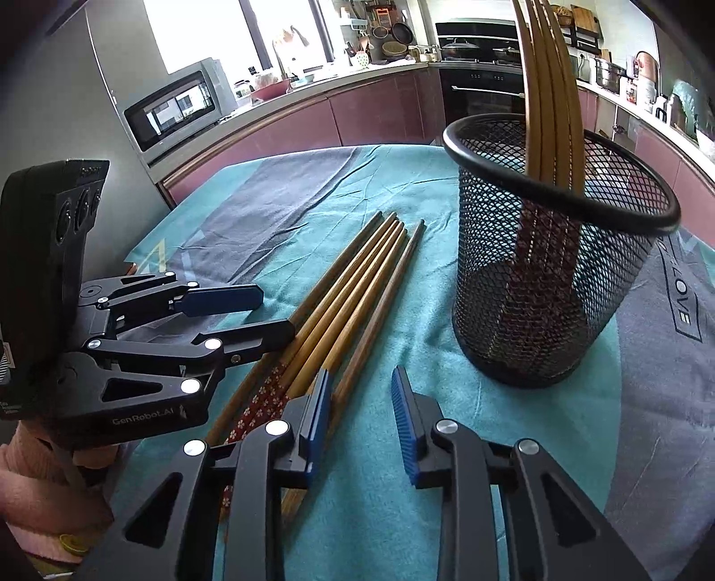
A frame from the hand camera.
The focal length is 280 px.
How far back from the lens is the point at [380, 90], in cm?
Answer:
112.5 cm.
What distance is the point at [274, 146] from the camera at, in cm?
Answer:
72.6 cm.
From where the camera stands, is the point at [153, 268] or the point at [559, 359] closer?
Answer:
The point at [559, 359].
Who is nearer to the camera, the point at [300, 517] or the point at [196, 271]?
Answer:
The point at [300, 517].
